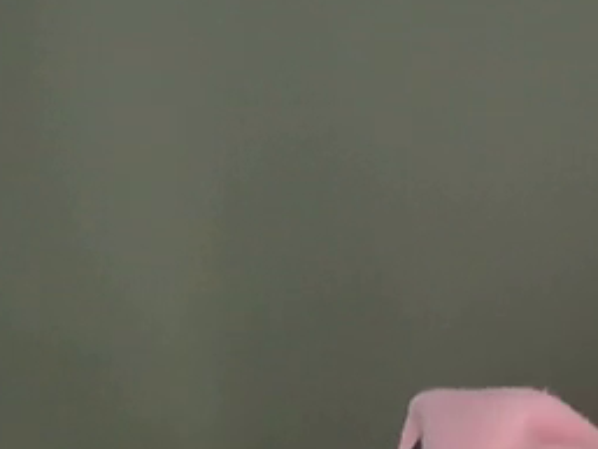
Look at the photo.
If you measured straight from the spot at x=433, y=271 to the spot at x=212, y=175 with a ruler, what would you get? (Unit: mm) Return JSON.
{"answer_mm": 122}
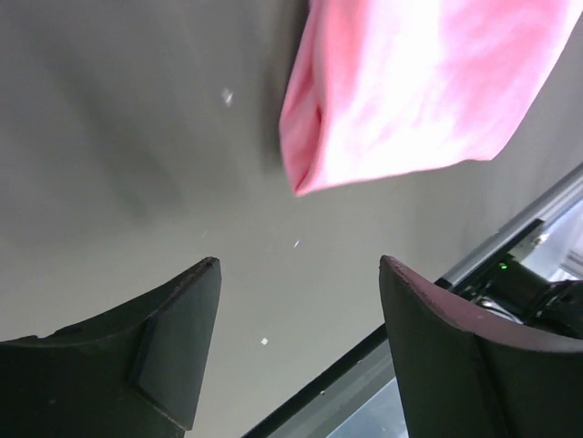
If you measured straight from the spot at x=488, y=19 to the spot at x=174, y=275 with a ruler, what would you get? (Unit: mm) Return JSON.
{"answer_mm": 211}
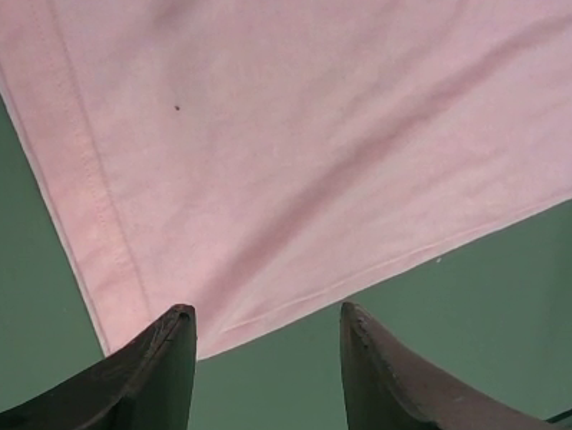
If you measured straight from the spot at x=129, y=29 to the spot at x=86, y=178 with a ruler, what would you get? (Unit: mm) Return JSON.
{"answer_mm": 60}
